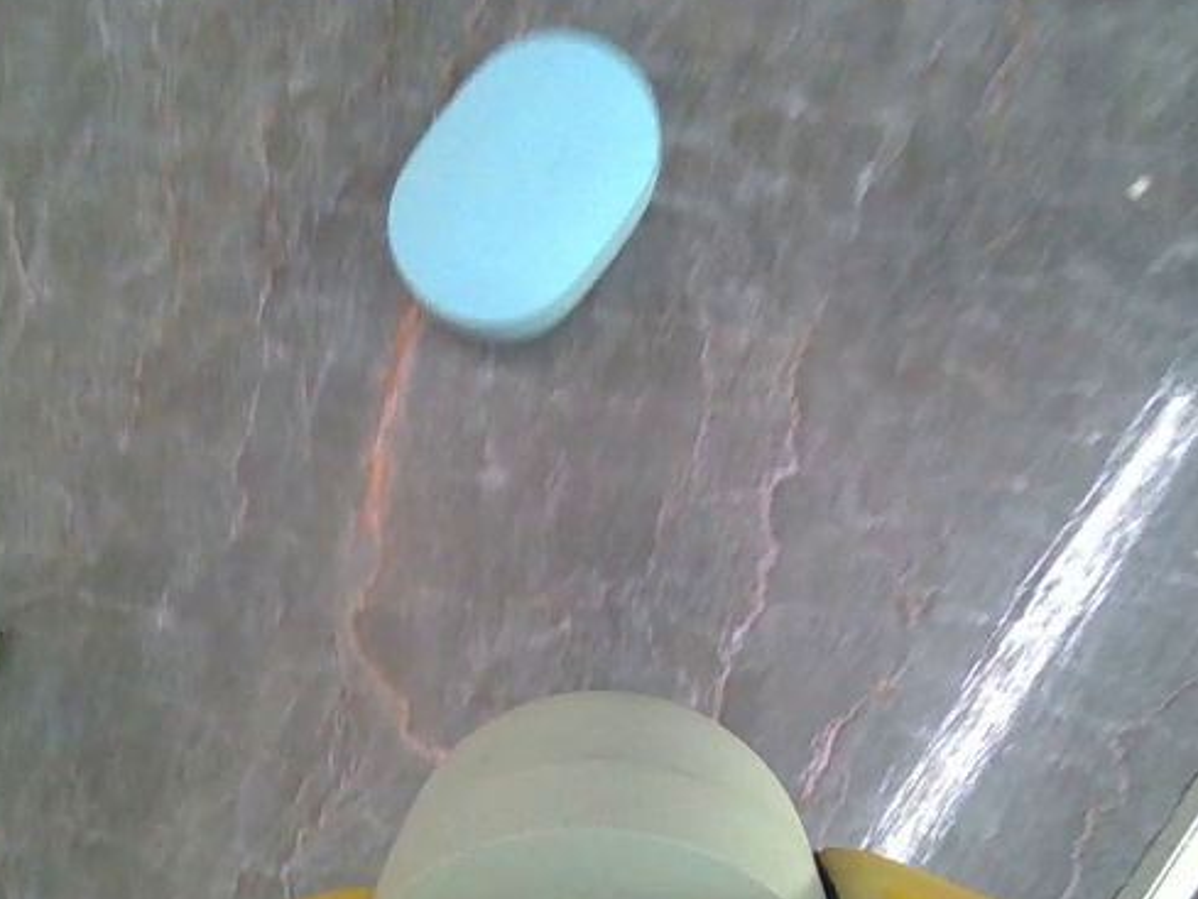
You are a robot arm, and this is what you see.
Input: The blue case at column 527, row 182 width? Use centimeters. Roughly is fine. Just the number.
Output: 4
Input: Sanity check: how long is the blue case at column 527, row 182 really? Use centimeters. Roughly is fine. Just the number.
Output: 6
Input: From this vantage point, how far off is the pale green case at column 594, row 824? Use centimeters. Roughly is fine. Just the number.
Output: 7
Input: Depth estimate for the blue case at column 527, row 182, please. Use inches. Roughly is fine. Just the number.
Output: 7
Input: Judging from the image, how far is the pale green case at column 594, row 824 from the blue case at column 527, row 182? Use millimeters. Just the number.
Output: 142
